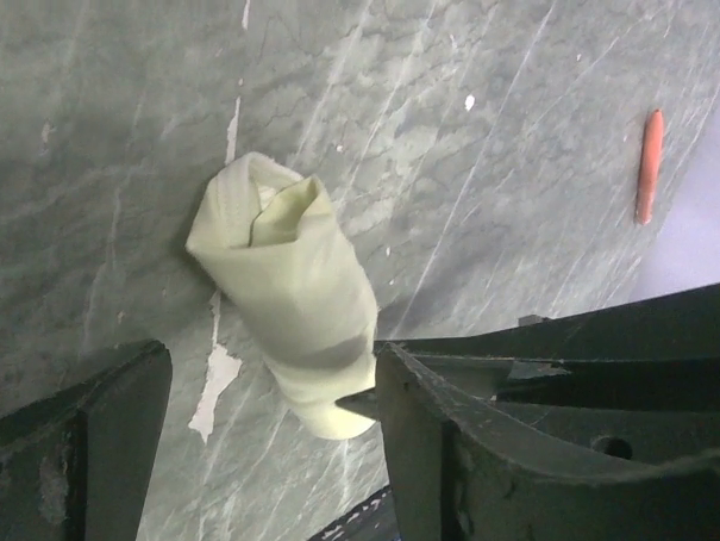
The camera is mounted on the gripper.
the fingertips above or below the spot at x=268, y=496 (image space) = above
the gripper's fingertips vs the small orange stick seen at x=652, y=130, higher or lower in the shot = lower
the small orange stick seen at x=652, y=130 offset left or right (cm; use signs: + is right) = 27.3
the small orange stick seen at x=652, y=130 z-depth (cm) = 37.5
